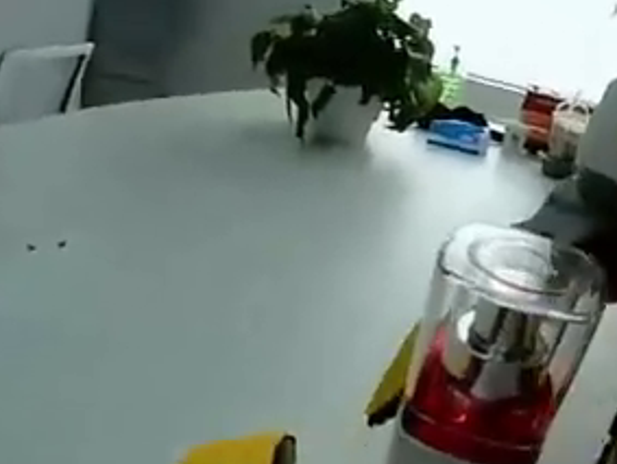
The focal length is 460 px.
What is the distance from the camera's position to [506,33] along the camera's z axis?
6.621ft

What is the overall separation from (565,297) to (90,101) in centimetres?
398.1

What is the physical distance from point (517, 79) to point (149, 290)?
7.261 feet

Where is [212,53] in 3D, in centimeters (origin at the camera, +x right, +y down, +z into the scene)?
(-67.7, -111.3, 277.7)

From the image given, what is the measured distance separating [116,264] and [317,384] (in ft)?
0.724

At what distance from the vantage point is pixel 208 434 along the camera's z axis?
0.241 metres

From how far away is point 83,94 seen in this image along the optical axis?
3416mm

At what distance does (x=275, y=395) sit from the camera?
27.5 cm

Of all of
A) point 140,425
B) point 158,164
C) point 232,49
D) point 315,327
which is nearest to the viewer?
point 140,425

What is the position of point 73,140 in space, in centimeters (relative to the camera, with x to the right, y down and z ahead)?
(-43.2, -15.3, 73.1)

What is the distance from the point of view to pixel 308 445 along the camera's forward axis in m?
0.240

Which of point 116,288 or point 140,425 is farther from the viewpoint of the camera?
point 116,288

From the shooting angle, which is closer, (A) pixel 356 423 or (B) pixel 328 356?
(A) pixel 356 423

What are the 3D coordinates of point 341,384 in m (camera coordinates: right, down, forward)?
(0.018, 0.099, 0.289)

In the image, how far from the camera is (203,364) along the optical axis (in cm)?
29.4

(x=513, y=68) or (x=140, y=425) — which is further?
(x=513, y=68)

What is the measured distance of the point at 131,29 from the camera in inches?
119.23

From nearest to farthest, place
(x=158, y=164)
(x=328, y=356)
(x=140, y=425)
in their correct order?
(x=140, y=425) → (x=328, y=356) → (x=158, y=164)

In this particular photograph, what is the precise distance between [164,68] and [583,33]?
2622 millimetres

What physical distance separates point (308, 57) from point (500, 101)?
5.401 feet

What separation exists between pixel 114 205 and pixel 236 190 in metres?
0.164

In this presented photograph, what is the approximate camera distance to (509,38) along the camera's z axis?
6.627 ft

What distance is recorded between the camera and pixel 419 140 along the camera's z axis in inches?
41.99
